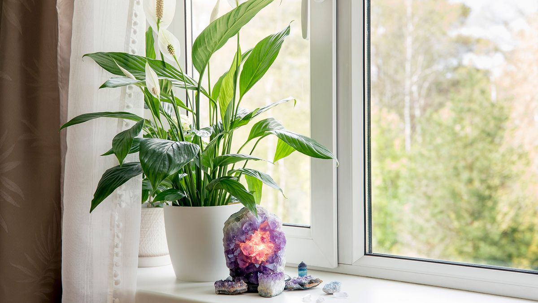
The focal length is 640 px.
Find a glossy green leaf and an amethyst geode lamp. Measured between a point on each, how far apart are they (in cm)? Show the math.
Glossy green leaf: pixel (140, 68), depth ≈ 125.6 cm
Amethyst geode lamp: pixel (253, 246), depth ≈ 122.7 cm
Offset across the image ≈ 41.2 cm
Depth offset = 125.6 - 122.7 = 2.9 cm
Total distance = sqrt(offset across the image^2 + depth offset^2) = sqrt(41.2^2 + 2.9^2) = 41.3 cm
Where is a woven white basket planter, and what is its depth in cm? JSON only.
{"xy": [153, 239], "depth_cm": 150.4}
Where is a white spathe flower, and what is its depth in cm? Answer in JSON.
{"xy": [152, 82], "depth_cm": 115.6}
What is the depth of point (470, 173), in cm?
137.5
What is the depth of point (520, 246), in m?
1.291
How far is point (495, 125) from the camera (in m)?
1.341
